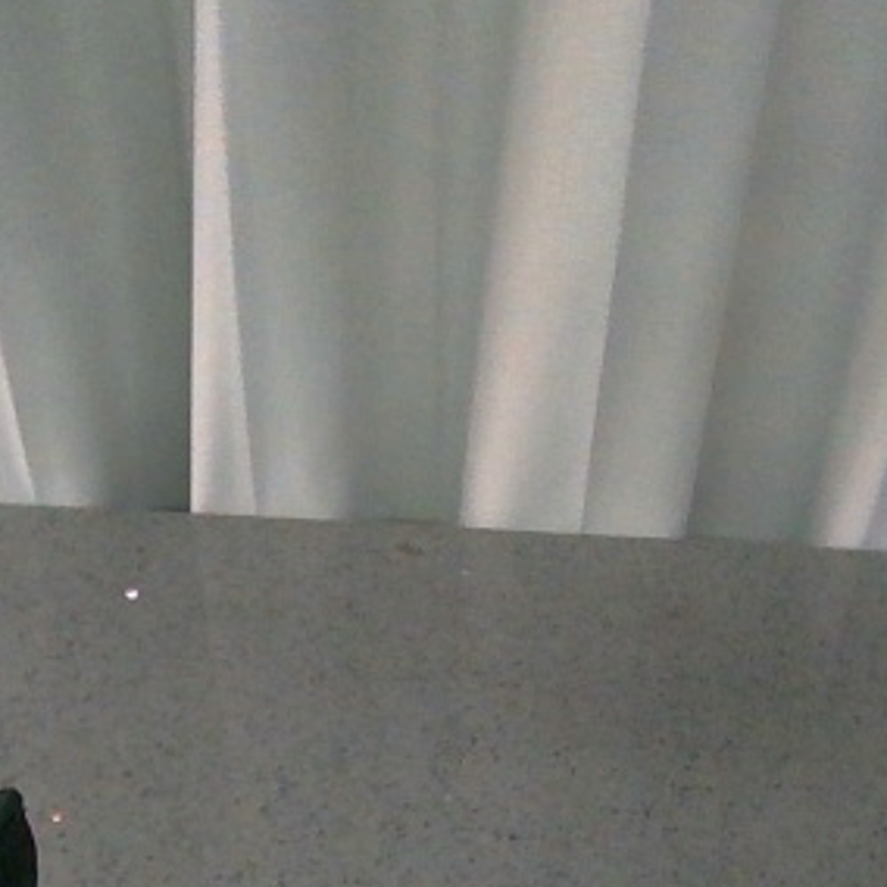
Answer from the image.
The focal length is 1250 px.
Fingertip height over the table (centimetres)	26.6
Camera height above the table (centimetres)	33.8
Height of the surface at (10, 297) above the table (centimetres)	12.7
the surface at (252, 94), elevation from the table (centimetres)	22.7
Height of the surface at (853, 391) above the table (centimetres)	8.8
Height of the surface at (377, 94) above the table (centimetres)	22.3
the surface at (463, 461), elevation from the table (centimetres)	3.2
